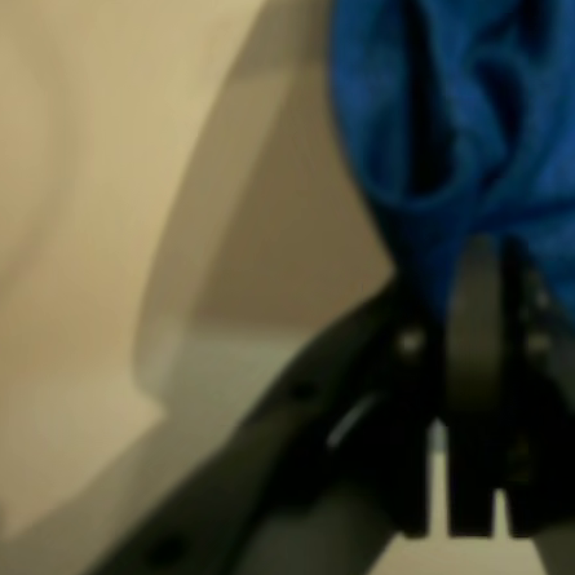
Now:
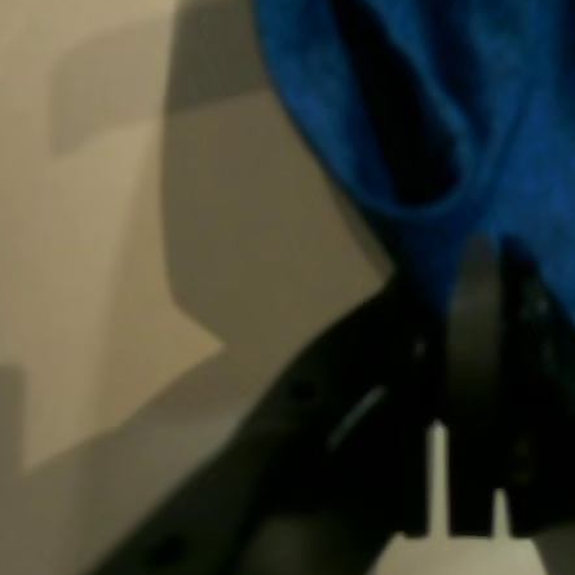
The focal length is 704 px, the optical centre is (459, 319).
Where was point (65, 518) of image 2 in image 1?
out of view
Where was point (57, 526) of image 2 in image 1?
out of view
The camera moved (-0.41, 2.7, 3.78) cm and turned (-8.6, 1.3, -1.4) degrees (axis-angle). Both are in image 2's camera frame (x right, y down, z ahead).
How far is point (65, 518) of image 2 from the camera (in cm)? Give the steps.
Match in image 1: out of view, so can't triangulate
Depth ~ 12.4 cm
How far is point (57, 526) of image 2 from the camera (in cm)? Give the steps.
Match in image 1: out of view, so can't triangulate
Depth ~ 12.3 cm
